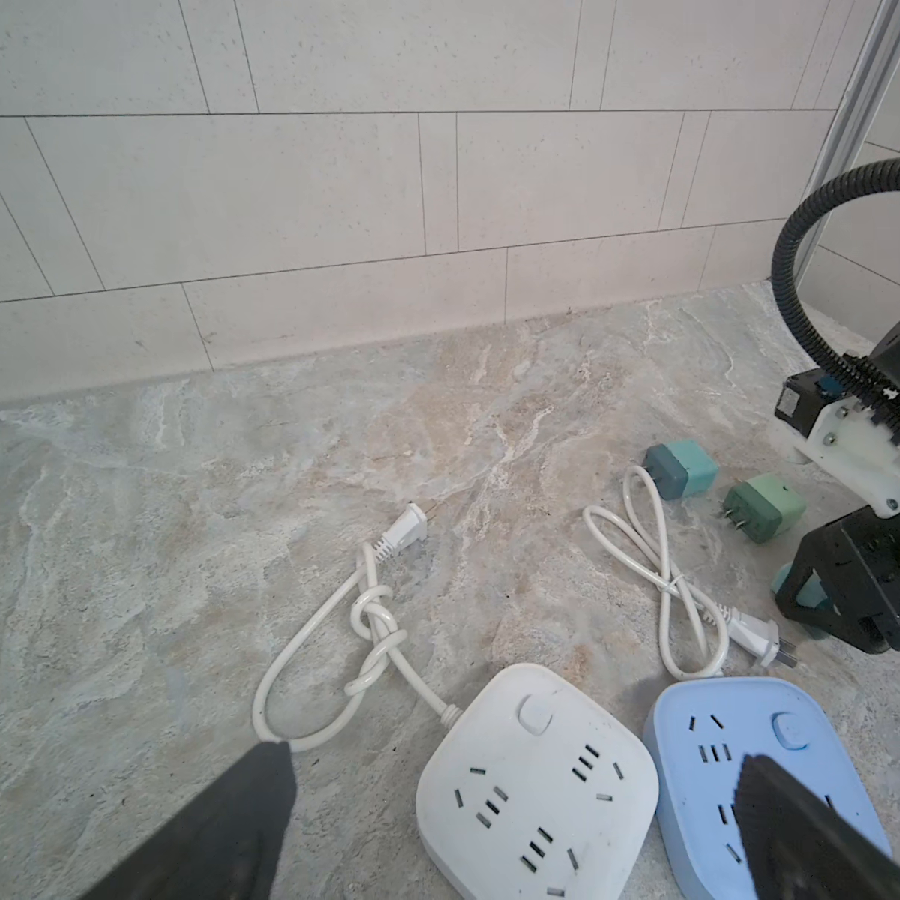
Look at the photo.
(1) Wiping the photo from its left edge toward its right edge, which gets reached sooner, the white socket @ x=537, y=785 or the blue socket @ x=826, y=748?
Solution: the white socket
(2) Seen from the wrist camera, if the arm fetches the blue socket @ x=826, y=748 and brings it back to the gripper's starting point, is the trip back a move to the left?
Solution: yes
